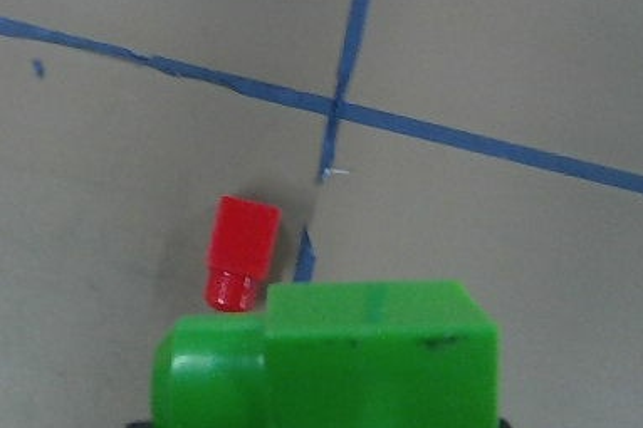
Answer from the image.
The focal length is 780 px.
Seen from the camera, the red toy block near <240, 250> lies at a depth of 39.1 cm.
